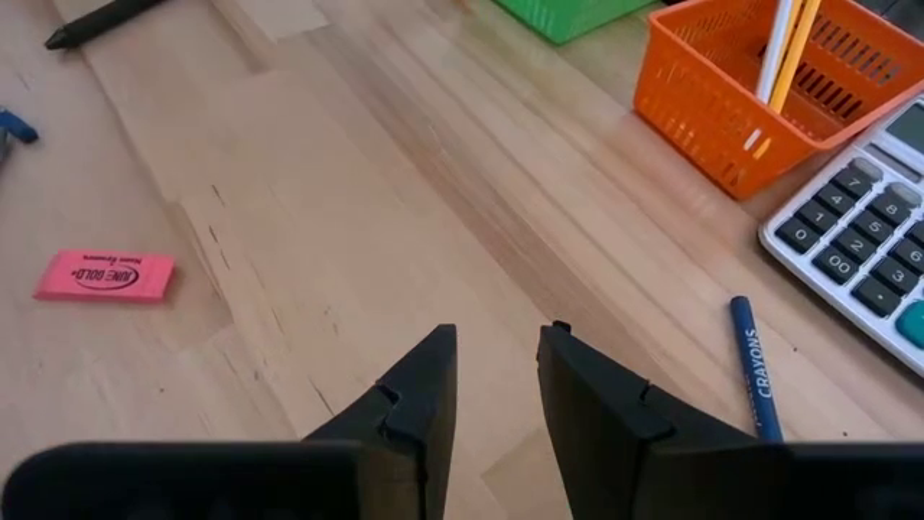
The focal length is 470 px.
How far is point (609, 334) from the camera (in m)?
0.21
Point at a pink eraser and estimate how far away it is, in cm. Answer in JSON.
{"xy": [104, 275], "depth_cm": 18.7}
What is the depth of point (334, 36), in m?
0.30
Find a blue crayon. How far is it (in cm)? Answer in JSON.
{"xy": [752, 379], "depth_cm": 20.4}
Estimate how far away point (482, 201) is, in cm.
24.2
